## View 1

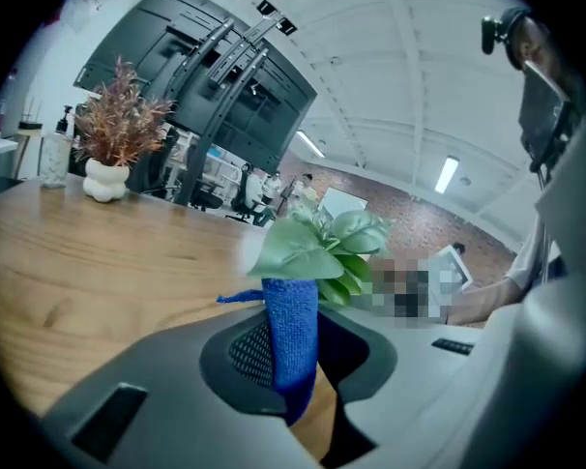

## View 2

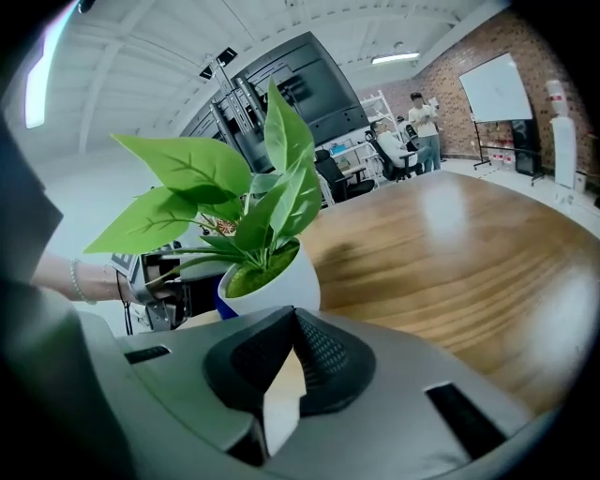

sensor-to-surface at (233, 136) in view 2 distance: 24 inches
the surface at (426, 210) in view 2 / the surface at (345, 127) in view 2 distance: 23 inches
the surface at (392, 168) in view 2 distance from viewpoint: 66 inches
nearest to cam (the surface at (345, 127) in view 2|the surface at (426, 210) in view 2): the surface at (426, 210) in view 2
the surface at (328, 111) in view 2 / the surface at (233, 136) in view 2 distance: 20 inches
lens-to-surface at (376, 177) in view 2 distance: 94 inches
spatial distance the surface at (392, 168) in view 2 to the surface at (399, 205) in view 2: 79 inches
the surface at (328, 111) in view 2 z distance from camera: 21 inches
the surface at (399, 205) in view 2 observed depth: 11 inches
